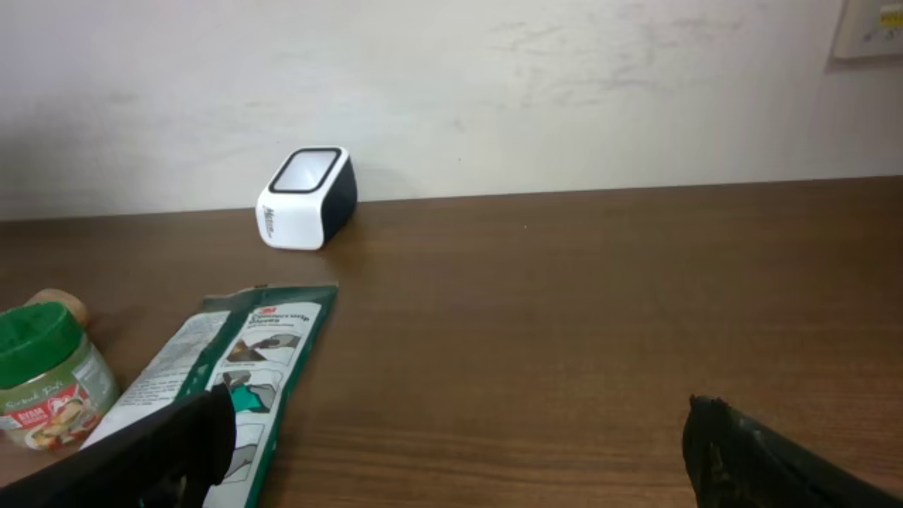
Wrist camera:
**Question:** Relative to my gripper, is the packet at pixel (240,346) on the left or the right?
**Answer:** left

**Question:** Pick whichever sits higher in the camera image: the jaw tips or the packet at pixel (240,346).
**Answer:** the packet at pixel (240,346)

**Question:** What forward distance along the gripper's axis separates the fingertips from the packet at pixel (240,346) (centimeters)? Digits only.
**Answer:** 22.8

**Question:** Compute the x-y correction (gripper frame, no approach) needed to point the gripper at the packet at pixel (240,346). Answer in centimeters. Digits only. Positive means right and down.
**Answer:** -16.7, 14.9

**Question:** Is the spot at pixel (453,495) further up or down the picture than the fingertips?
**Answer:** down

